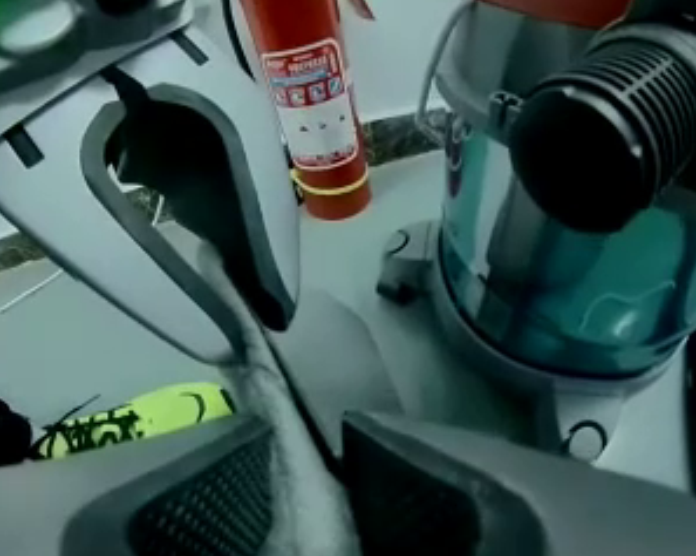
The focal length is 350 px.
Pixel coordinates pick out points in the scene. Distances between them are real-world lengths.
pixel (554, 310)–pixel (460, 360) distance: 16.4 cm
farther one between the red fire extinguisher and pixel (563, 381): The red fire extinguisher
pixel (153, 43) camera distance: 9.3 cm
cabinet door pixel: No cabinet door in view
